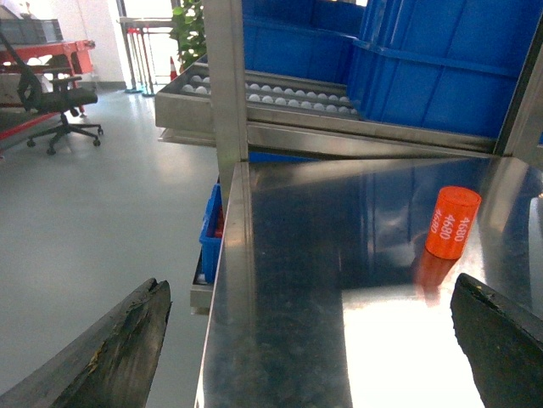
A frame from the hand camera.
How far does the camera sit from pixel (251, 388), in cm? 28.5 centimetres.
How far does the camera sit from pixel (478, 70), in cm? 73.0 centimetres.
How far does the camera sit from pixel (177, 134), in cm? 74.8 centimetres.
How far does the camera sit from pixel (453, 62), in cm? 72.3 centimetres.
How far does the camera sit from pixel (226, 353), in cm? 31.5 centimetres.
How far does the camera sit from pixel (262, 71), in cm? 117.4 centimetres.
